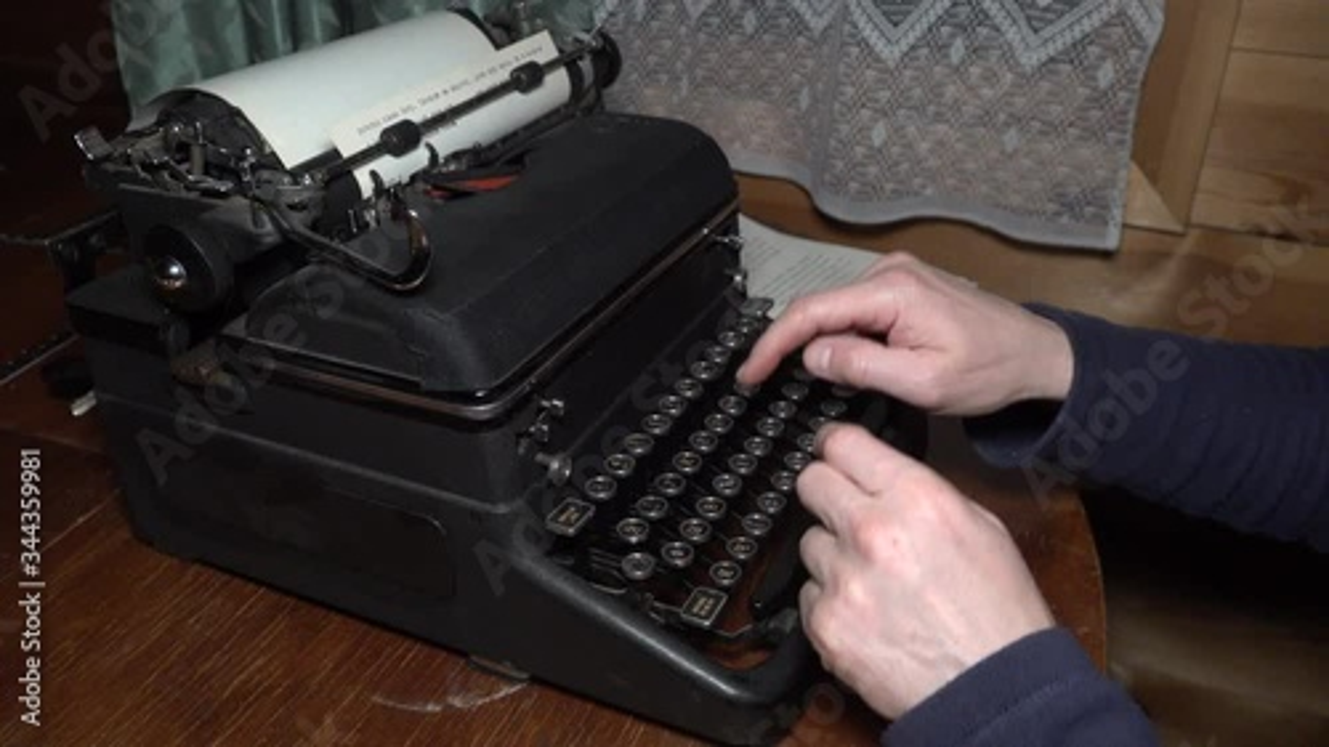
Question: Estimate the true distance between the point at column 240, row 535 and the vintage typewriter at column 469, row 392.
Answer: ~18.5 cm

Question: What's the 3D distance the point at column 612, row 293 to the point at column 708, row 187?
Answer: ~13.4 cm

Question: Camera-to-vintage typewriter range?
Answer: ~80.5 cm

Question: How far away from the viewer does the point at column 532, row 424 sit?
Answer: ~83.9 cm

